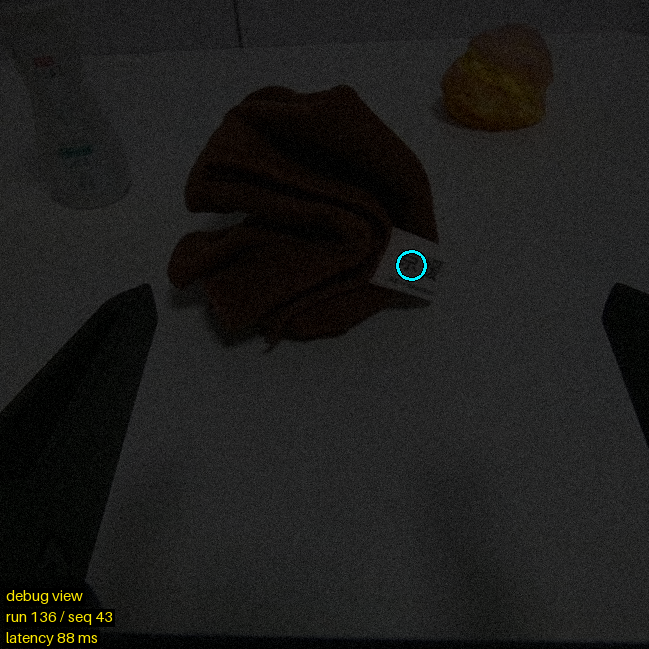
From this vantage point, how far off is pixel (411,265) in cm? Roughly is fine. About 26 cm.
